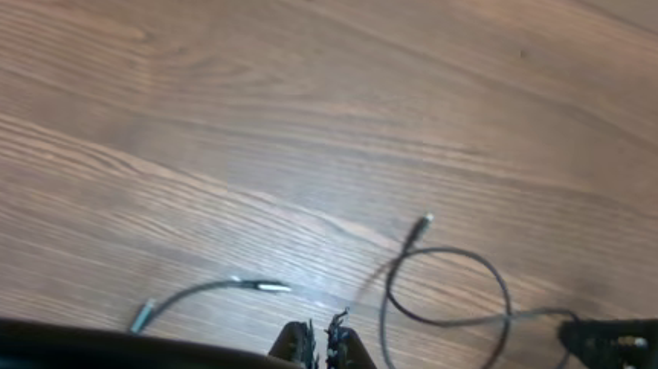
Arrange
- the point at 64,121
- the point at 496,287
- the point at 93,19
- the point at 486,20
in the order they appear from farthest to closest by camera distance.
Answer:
the point at 486,20 → the point at 496,287 → the point at 93,19 → the point at 64,121

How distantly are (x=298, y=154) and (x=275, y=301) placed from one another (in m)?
0.142

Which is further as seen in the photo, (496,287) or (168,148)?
(496,287)

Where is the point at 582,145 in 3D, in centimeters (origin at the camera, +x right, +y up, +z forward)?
(30.0, 4.6, 58.6)

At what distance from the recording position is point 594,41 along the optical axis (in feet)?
2.073

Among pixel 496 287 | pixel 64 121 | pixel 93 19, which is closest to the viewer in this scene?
pixel 64 121

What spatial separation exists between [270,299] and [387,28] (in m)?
0.320

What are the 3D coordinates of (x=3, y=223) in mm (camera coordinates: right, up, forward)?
(-270, -32, 407)

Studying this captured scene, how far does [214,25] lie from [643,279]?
549mm

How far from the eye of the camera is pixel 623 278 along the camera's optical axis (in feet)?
1.825

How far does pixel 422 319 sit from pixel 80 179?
0.340 metres

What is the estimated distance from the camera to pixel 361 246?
0.484 m

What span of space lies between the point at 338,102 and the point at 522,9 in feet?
0.936

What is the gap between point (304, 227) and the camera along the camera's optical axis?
18.65 inches

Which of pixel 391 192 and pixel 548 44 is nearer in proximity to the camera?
pixel 391 192

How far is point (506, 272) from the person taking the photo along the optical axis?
51.9cm

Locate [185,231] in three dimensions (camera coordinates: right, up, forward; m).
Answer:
(-0.128, -0.042, 0.444)

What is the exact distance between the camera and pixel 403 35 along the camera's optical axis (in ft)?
1.825

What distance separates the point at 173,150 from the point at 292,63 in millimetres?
151

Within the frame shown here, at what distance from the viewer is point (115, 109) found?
45.3cm

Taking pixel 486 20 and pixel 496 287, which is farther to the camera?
pixel 486 20

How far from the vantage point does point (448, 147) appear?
0.536 meters

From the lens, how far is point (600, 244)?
559 millimetres
